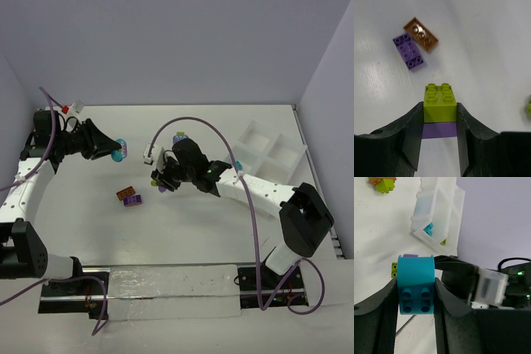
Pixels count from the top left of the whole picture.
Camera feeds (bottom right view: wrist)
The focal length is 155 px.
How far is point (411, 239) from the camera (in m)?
0.52
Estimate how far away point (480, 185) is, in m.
0.73
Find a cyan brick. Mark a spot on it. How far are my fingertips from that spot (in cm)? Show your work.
Where the fingertips would meet: pixel (417, 278), depth ≈ 14.9 cm
Cyan brick: pixel (415, 296), depth ≈ 12.7 cm
Forward = object depth - fingertip depth = 12.7 - 14.9 = -2.2 cm
Right of the fingertips ≈ -0.1 cm
Down from the fingertips ≈ 1.2 cm
Total distance = sqrt(forward^2 + right^2 + down^2) = sqrt((-2.2)^2 + (-0.1)^2 + 1.2^2) = 2.5 cm
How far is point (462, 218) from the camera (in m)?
0.83
